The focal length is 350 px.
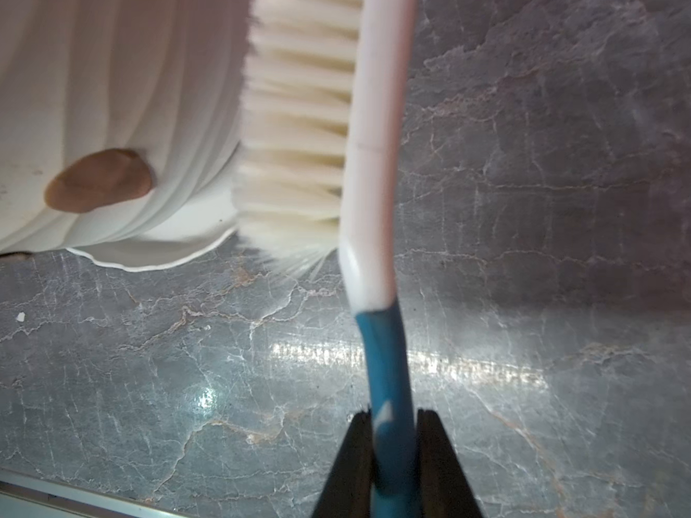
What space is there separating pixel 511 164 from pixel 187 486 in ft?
0.888

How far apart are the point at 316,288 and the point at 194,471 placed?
0.145 metres

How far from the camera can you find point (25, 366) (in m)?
0.294

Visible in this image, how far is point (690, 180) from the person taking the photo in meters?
0.131

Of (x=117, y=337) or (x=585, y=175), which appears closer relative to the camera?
(x=585, y=175)

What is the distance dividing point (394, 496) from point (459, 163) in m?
0.137

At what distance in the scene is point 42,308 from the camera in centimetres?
28.1

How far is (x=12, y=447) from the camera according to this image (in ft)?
1.012

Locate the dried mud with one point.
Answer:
(98, 187)

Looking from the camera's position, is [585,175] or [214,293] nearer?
[585,175]

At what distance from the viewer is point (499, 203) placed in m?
0.161

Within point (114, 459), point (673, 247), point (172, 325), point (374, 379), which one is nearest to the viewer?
point (374, 379)

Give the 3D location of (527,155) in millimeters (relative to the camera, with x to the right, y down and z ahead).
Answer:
(87, -46, 154)

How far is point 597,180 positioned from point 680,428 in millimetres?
112

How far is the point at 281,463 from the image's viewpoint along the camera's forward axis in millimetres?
224

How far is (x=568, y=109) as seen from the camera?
0.477 feet

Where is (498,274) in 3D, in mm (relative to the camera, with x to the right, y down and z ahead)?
(76, 7, 165)

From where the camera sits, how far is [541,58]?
0.147m
